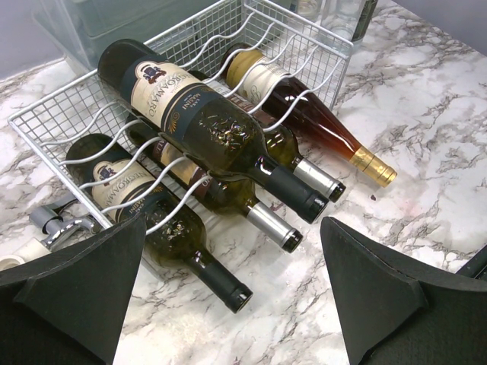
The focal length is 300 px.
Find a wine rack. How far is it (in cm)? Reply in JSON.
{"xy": [202, 49], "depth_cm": 43.1}
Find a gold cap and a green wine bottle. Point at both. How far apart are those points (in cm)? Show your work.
Gold cap: at (366, 161), depth ≈ 42.1 cm
Green wine bottle: at (222, 138), depth ≈ 28.0 cm
Offset across the image ≈ 19.3 cm
Depth offset = 42.1 − 28.0 = 14.1 cm
Total distance = √(offset across the image² + depth offset²) = √(19.3² + 14.1²) = 23.9 cm
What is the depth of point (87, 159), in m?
0.34
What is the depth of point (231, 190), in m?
0.36
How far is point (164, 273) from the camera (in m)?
0.38
